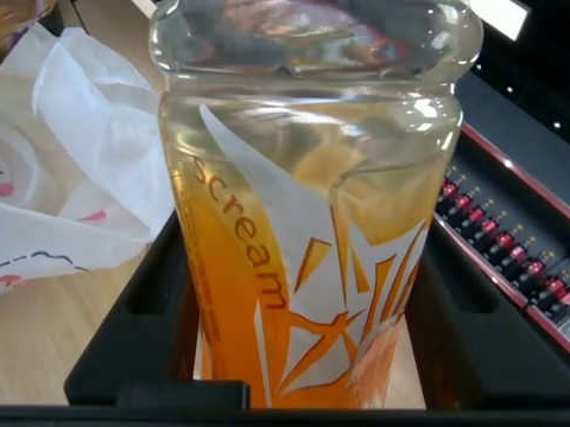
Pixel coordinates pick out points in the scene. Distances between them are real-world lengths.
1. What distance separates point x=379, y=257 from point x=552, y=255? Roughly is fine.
182 cm
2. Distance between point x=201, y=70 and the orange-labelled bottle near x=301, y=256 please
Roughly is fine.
4 cm
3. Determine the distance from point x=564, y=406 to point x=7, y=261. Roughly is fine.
21 cm
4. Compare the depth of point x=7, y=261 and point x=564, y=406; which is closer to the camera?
point x=564, y=406
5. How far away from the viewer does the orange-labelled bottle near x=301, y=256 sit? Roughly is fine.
7 cm
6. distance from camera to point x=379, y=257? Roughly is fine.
8 cm
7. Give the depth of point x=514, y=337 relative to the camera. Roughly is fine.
7 cm
